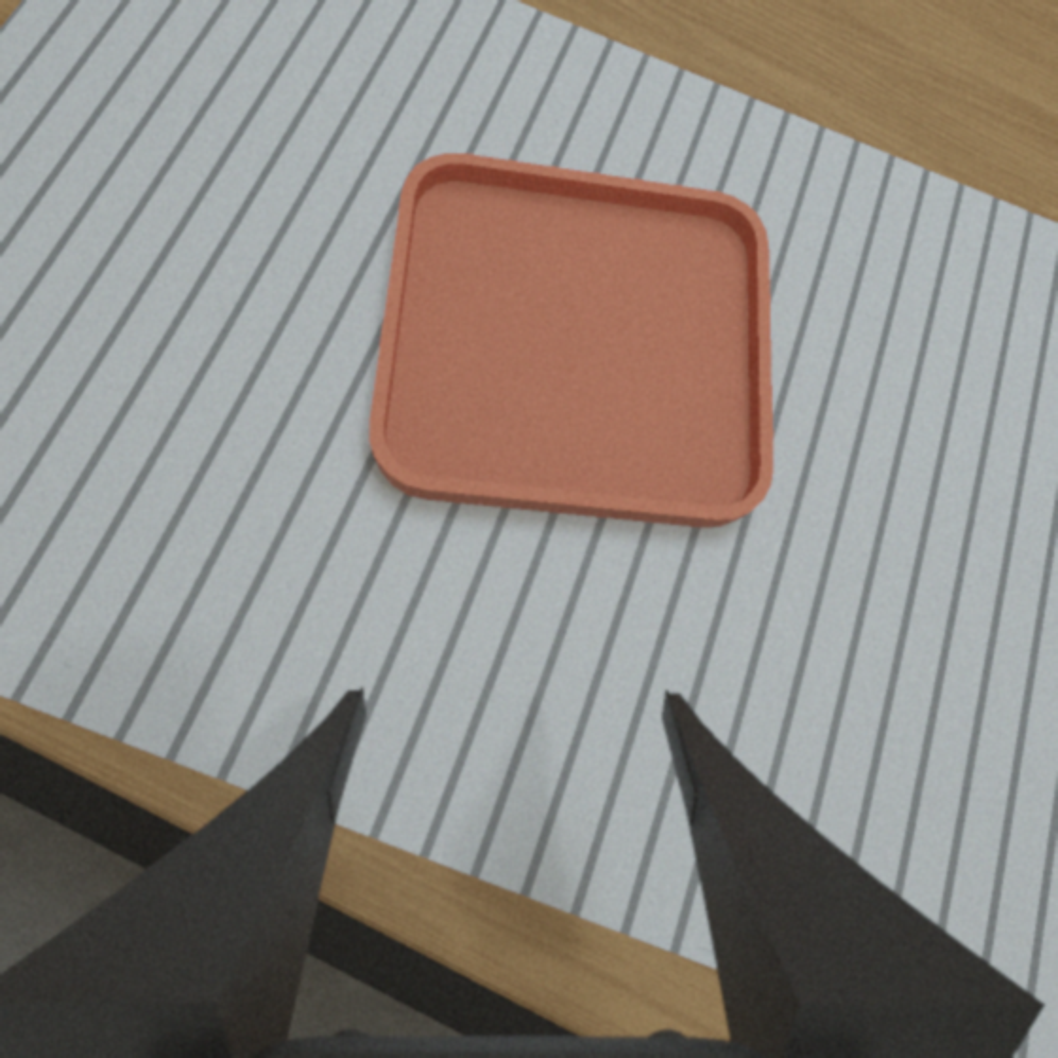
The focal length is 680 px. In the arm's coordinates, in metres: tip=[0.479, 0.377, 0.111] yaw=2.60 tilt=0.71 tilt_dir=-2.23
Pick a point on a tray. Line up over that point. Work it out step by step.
Tray: pixel (575, 344)
Spot straight below the gripper: (493, 701)
Error right in the image ≈ 0.027 m
Error up in the image ≈ 0.127 m
Image right, in the arm's axes = (cos(yaw), sin(yaw)) = (cos(2.60), sin(2.60)) = (-0.857, 0.516)
Image up, in the arm's axes = (-sin(yaw), cos(yaw)) = (-0.516, -0.857)
Move = error right * image right + error up * image up = 0.027 * (-0.857, 0.516) + 0.127 * (-0.516, -0.857) = (-0.089, -0.095) m
Goal = tip + move = (0.479, 0.377) + (-0.089, -0.095) = (0.390, 0.282) m
Distance to move = sqrt((-0.089)^2 + (-0.095)^2) = 0.130 m
Lined up to begin with (within 0.02 m)? 0.130 >= 0.02, so no
